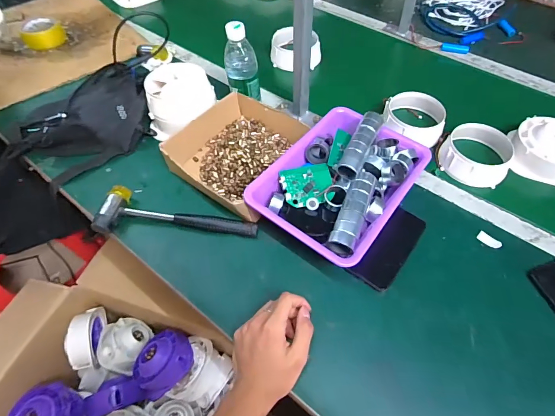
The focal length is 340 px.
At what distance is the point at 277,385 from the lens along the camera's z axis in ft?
1.349

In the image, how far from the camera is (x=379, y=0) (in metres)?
1.064

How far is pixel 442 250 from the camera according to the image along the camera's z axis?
525mm

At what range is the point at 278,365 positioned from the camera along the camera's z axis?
41.2cm

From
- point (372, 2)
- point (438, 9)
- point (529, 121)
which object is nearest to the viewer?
point (529, 121)

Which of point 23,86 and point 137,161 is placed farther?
point 23,86

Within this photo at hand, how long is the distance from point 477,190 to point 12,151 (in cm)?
88.8

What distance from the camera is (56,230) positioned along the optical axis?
0.989 meters

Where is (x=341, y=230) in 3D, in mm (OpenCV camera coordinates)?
(91, 30, 470)

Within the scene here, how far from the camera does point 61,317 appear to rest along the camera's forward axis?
0.911m

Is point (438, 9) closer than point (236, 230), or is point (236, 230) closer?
point (236, 230)

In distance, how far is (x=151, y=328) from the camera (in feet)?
3.237

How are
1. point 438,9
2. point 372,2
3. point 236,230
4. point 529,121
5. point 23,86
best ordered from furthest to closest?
point 372,2
point 438,9
point 23,86
point 529,121
point 236,230

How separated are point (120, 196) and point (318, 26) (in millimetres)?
781

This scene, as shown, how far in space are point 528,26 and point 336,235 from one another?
2.995ft

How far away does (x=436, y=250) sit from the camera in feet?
1.730

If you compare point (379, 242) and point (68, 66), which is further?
point (68, 66)

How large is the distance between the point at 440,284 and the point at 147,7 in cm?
109.9

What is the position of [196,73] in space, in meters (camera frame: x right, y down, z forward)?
(-0.156, -0.265, 0.673)

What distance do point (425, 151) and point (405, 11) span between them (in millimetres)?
509

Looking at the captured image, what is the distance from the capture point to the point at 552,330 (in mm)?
437

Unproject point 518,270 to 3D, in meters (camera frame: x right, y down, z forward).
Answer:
(0.364, 0.094, 0.487)

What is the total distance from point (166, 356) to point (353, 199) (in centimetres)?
63.1
